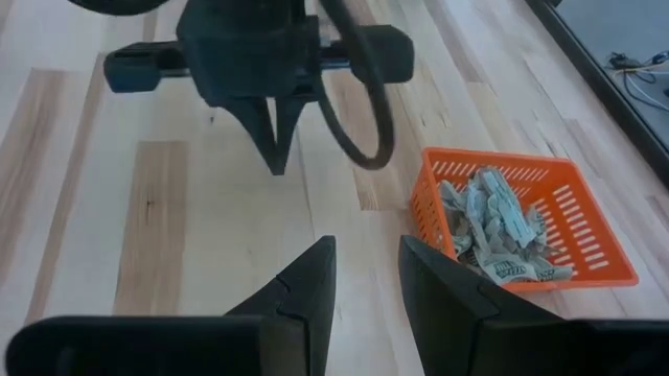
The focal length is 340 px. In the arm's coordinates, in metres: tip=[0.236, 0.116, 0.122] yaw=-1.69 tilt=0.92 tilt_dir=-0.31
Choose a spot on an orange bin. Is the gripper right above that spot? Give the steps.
Orange bin: at (585, 226)
Where the gripper would land: (299, 323)
Error right in the image ≈ 0.232 m
Error up in the image ≈ 0.079 m
Image right, in the arm's axes = (cos(yaw), sin(yaw)) = (cos(-1.69), sin(-1.69)) = (-0.119, -0.993)
Image up, in the arm's axes = (-sin(yaw), cos(yaw)) = (0.993, -0.119)
Move = error right * image right + error up * image up = 0.232 * (-0.119, -0.993) + 0.079 * (0.993, -0.119) = (0.051, -0.240) m
Goal = tip + move = (0.236, 0.116) + (0.051, -0.240) = (0.287, -0.124) m
Length of the move = sqrt(0.051^2 + (-0.240)^2) = 0.245 m
Lined up (within 0.02 m)? 0.245 >= 0.02, so no
